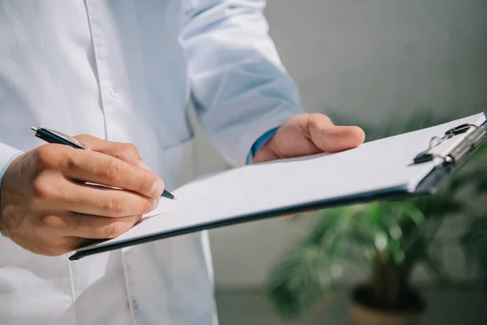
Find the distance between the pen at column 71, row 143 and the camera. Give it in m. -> About 0.555 m
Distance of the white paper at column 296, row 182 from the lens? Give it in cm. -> About 55.5 cm
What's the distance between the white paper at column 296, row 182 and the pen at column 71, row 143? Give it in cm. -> About 17.3 cm
